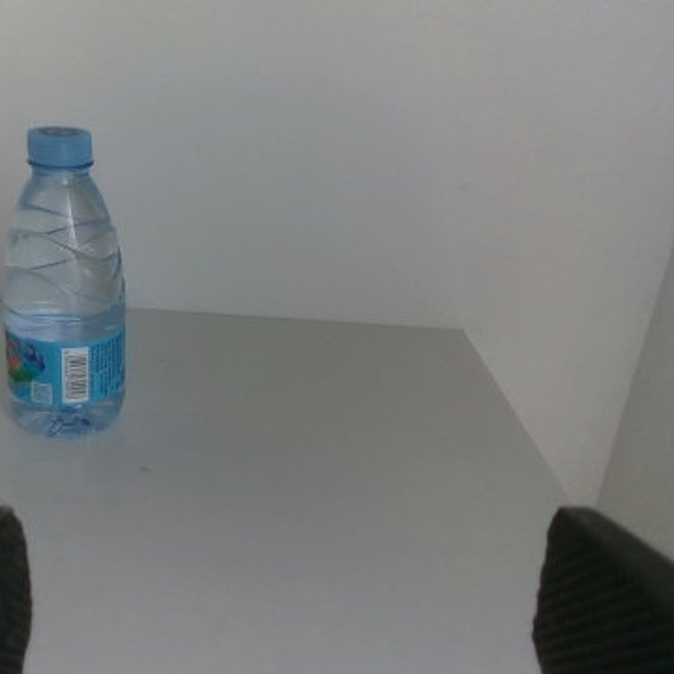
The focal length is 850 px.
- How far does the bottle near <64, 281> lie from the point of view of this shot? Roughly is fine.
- I'd estimate 46cm.
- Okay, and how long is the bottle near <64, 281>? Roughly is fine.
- Approximately 17cm.
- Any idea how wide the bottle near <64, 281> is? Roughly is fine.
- I'd say 6cm.
